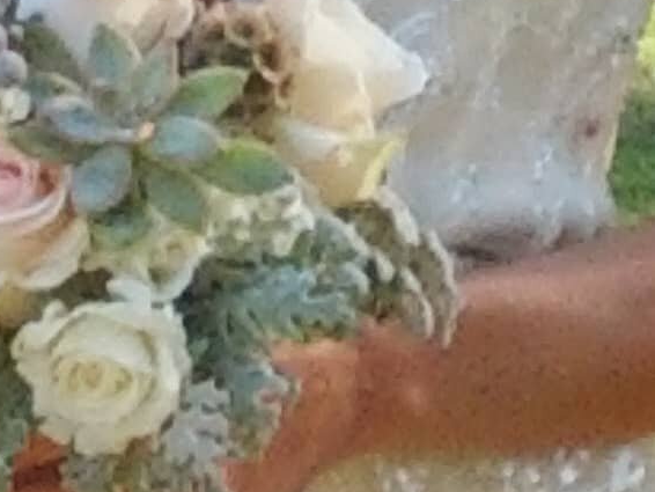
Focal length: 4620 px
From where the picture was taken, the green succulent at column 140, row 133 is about 4.3 ft away.
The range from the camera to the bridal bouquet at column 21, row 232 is 4.3 ft.
